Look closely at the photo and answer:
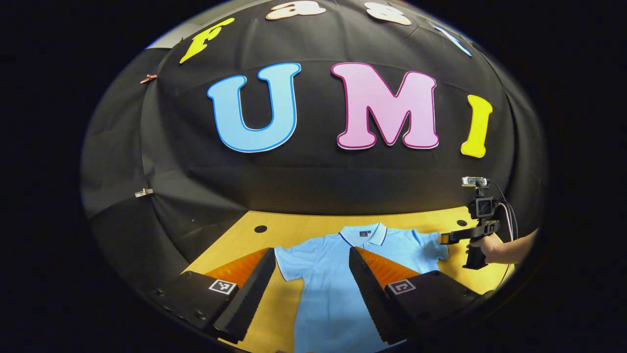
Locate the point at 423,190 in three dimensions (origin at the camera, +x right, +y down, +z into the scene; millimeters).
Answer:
(402, 44, 495)

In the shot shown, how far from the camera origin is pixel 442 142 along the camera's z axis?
15.42 inches

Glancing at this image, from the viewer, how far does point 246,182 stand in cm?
54.5

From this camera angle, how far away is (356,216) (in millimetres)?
609

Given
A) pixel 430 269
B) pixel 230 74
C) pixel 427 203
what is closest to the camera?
pixel 430 269

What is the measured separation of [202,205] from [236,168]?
0.982ft

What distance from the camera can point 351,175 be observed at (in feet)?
1.597

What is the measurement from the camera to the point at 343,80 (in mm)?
349

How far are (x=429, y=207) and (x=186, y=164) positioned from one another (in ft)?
3.490

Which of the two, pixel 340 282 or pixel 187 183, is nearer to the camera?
pixel 340 282

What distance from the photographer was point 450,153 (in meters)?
0.405

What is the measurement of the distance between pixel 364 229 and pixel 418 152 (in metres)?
0.348

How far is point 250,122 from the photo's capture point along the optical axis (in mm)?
421

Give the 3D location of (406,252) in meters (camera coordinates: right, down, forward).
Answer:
(0.264, 0.240, 0.363)

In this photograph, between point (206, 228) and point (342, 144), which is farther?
point (206, 228)

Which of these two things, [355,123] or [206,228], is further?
[206,228]

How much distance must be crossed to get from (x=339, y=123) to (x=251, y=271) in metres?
0.418

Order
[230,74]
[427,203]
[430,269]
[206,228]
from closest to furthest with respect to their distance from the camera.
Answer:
1. [430,269]
2. [230,74]
3. [427,203]
4. [206,228]

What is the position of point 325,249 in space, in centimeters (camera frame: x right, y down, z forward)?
(2.9, 24.5, 45.2)

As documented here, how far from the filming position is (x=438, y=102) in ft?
1.084

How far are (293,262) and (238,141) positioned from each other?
0.446 metres

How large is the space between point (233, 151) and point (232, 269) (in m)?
0.473

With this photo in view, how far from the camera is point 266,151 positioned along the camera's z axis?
1.518 feet
